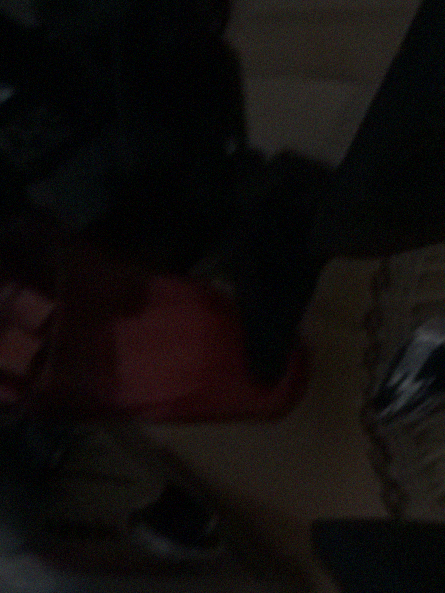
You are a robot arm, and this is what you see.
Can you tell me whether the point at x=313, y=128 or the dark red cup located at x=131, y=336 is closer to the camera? the dark red cup located at x=131, y=336
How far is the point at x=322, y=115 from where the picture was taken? 49.0 cm
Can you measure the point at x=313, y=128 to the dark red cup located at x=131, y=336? 23.5 cm
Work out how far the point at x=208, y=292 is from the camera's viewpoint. 34.9 cm
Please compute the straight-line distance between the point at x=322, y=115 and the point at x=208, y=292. 19.4 cm
